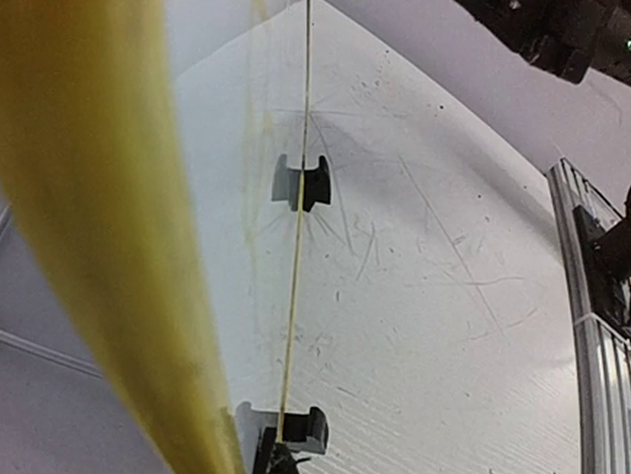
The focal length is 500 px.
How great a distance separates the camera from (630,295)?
0.533 metres

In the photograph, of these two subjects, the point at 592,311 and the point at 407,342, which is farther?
the point at 592,311

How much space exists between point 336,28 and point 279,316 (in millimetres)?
408

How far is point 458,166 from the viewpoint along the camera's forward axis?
494mm

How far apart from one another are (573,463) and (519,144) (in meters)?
0.469

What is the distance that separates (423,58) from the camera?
0.635 meters

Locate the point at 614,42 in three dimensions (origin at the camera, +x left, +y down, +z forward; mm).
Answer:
(-171, -104, 230)

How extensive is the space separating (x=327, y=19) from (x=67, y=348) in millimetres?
490

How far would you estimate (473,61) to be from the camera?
61.9 cm

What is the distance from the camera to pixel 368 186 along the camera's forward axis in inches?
14.79

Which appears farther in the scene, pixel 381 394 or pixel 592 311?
pixel 592 311

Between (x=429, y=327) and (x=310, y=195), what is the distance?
11.8 cm

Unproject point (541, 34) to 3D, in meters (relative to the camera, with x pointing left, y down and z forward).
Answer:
(-0.120, -0.101, 0.225)

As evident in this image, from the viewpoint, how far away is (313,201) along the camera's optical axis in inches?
12.57

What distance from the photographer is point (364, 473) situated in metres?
0.230

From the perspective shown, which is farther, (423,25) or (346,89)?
(423,25)

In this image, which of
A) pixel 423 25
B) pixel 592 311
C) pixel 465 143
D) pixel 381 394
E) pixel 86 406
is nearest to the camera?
pixel 86 406

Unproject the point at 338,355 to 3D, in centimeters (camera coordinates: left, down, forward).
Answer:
(-1.3, 6.4, 26.4)

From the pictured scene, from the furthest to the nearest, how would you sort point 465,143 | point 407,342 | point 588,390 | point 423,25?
point 423,25 → point 465,143 → point 588,390 → point 407,342

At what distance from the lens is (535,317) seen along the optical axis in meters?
0.411

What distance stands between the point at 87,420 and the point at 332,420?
11.9 centimetres

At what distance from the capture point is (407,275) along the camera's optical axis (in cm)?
33.9

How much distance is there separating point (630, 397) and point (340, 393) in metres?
0.352
